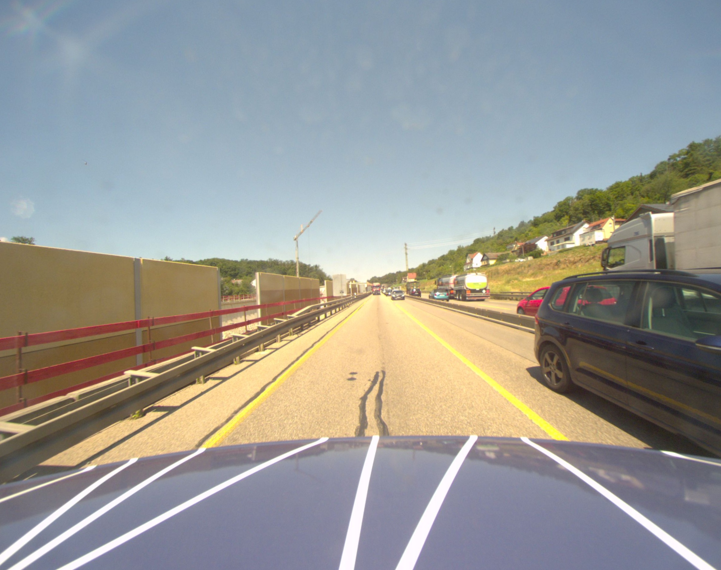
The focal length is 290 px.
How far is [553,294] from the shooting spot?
417cm

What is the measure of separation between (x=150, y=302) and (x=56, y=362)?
3.33 meters

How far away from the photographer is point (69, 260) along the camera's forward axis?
8099mm

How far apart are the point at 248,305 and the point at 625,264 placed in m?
65.8

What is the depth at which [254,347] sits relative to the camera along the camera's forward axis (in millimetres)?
6710

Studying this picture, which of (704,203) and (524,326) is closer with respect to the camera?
(524,326)

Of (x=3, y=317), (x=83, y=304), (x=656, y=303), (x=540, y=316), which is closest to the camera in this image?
(x=656, y=303)

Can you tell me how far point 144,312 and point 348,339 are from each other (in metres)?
7.09

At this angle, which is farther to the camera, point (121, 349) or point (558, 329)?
point (121, 349)

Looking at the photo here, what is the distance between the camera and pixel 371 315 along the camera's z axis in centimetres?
1805

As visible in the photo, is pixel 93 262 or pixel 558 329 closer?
pixel 558 329

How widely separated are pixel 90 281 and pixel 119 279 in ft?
2.98

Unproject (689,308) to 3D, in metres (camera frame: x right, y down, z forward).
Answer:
(3.41, 0.24, 2.80)

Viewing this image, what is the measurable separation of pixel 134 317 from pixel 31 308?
2.84 m

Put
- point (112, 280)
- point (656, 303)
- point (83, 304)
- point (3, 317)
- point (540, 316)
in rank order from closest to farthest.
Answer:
point (656, 303), point (540, 316), point (3, 317), point (83, 304), point (112, 280)

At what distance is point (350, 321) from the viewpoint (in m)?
15.4

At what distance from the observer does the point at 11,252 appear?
272 inches

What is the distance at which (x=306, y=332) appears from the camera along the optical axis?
11.9 meters

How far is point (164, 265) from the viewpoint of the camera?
11.5 m

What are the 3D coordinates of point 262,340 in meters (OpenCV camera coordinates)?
(-2.32, 1.34, 7.09)

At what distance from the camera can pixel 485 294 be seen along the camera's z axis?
27947 millimetres

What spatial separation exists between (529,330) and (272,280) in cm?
2034

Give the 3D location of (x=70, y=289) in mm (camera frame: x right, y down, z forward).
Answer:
(-7592, 130, 8064)
